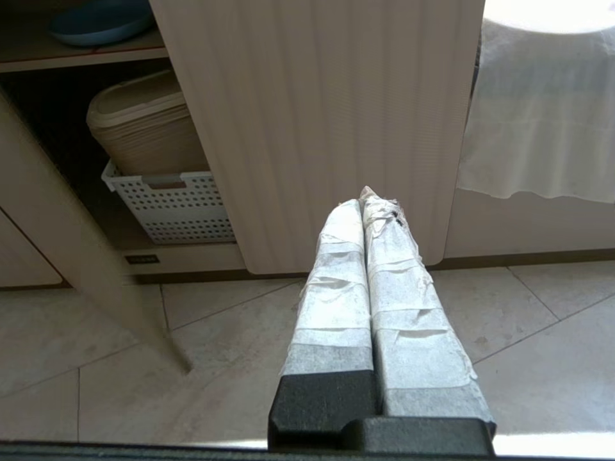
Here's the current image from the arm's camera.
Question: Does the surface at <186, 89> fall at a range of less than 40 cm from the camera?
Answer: No

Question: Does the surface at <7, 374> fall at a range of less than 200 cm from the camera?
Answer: Yes

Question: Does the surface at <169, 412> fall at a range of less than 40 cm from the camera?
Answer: No

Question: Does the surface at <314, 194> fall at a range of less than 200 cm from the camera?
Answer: Yes

